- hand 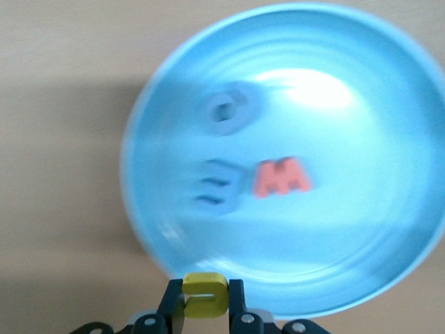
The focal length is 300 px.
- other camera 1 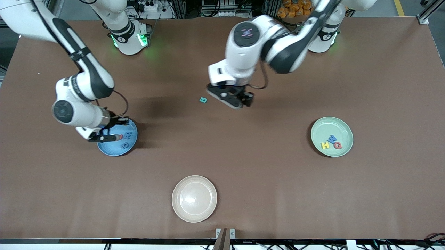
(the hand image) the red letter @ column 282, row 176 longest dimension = 31mm
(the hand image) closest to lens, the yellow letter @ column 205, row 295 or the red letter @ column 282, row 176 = the yellow letter
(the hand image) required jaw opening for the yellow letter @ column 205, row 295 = 22mm
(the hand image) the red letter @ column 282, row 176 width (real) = 22mm
